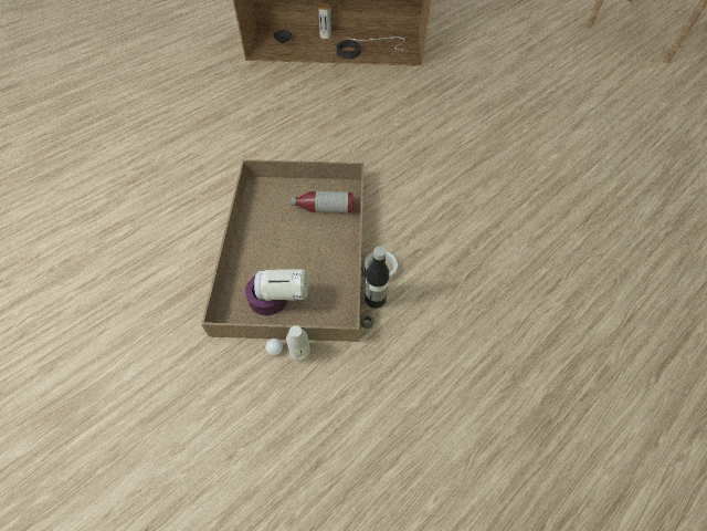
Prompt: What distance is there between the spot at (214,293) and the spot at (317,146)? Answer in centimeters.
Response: 69.2 centimetres

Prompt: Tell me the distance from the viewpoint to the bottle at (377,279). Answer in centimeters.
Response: 109.6 centimetres

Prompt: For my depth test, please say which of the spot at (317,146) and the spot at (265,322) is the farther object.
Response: the spot at (317,146)

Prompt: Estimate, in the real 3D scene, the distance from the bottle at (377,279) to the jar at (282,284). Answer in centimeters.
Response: 24.1 centimetres

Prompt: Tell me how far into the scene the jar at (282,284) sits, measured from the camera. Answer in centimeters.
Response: 110.8 centimetres

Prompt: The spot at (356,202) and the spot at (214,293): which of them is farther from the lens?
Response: the spot at (356,202)

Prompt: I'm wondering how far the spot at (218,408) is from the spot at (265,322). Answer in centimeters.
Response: 24.8 centimetres

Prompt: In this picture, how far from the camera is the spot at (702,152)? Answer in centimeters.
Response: 157.7 centimetres

